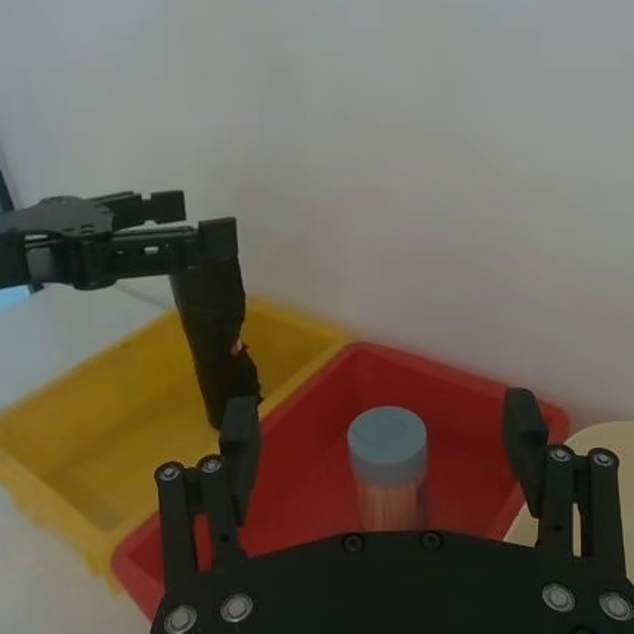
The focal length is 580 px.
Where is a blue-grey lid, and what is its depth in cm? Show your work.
Position in the image: (387, 435)
Endpoints: (349, 445), (426, 445)
Size in pixels = 426 − 349 = 77 px
Actual size ≈ 4.6 cm
Depth = focal length × actual size / size in pixels = 580 × 4.6 / 77 = 34.6 cm
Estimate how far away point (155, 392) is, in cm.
53.3
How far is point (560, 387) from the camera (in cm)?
40.5
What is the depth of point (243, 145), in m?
0.49
